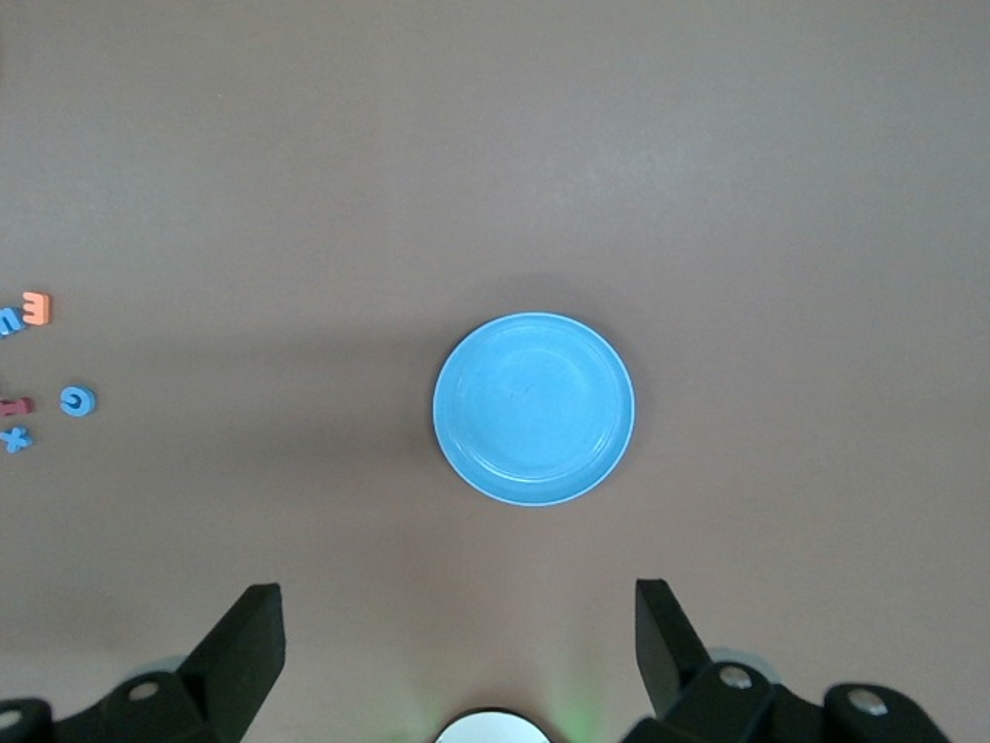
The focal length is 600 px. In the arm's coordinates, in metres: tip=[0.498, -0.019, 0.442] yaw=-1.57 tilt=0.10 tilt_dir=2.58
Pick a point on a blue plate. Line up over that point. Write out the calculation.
Blue plate: pixel (534, 406)
Going straight down, the gripper lands at: (507, 345)
Error right in the image ≈ 0.027 m
Error up in the image ≈ -0.061 m
Image right, in the arm's axes = (cos(yaw), sin(yaw)) = (cos(-1.57), sin(-1.57)) = (0.001, -1.000)
Image up, in the arm's axes = (-sin(yaw), cos(yaw)) = (1.000, 0.001)
Move = error right · image right + error up · image up = 0.027 · (0.001, -1.000) + (-0.061) · (1.000, 0.001) = (-0.061, -0.027) m
Target = tip + move = (0.498, -0.019) + (-0.061, -0.027) = (0.437, -0.046) m
Length of the move = √((-0.061)² + (-0.027)²) = 0.067 m
Lined up before the move (within 0.02 m)? 0.067 ≥ 0.02, so no
